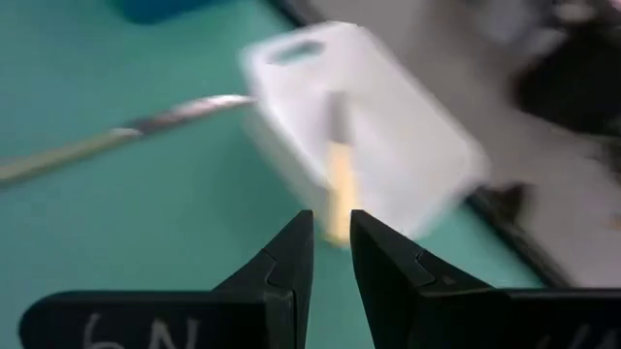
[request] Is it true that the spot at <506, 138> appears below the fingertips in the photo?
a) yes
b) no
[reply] b
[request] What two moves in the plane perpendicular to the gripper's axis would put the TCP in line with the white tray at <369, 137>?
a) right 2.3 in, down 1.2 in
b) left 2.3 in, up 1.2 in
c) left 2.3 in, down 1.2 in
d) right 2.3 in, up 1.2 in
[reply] a
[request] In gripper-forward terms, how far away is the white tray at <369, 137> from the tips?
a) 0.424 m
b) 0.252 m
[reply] b
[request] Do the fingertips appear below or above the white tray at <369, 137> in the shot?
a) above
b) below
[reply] b
